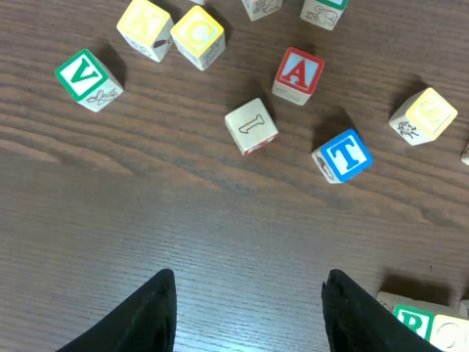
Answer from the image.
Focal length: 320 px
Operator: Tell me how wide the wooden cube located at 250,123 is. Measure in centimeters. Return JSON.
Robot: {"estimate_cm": 3.1}
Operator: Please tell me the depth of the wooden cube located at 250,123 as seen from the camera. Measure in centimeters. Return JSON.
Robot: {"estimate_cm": 23.0}
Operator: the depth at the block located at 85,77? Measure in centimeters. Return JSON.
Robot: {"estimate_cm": 23.0}
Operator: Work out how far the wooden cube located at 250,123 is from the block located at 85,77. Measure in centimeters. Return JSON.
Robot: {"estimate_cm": 12.5}
